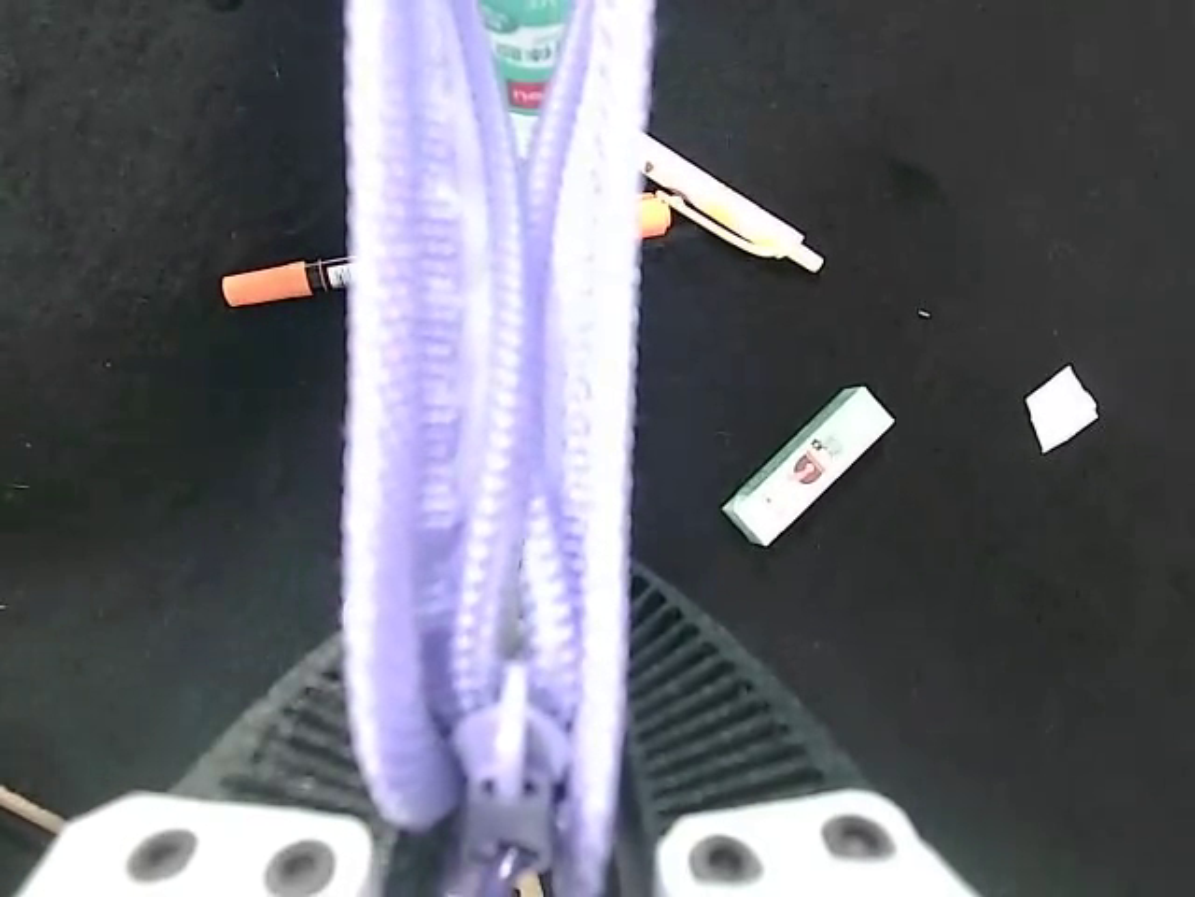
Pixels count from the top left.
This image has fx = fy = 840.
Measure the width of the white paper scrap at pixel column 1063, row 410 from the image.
2.4 centimeters
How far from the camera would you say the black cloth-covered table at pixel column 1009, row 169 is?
29.6 centimeters
